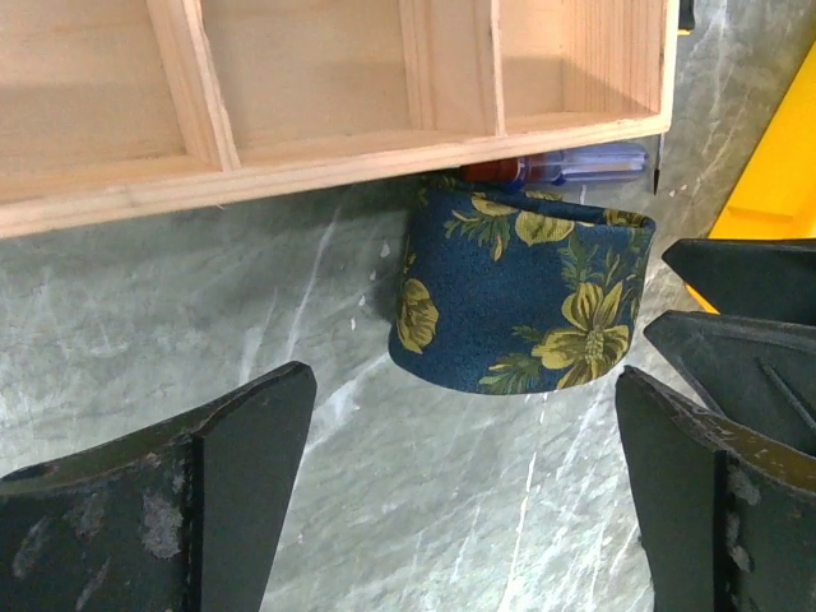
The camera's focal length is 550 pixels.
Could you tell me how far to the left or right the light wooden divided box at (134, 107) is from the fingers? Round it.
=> left 9 cm
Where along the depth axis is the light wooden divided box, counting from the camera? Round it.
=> 15 cm
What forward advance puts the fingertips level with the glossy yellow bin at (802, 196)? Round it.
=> 15 cm
